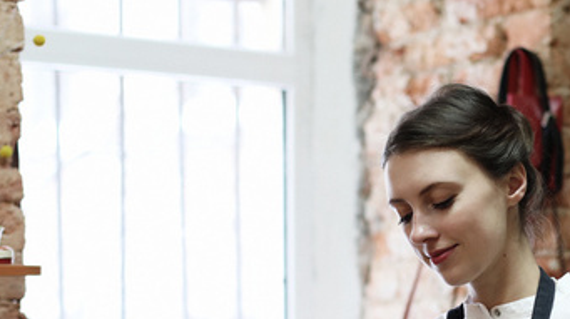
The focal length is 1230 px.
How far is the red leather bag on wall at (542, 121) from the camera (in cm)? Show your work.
Opposite edges: (508, 53), (561, 191)
Real size ≈ 37.0 cm
Size in the image = √((561 - 508)² + (191 - 53)²) = 148 px
Depth = focal length · real size / size in the image = 1230 · 37.0 / 148 = 307.5 cm
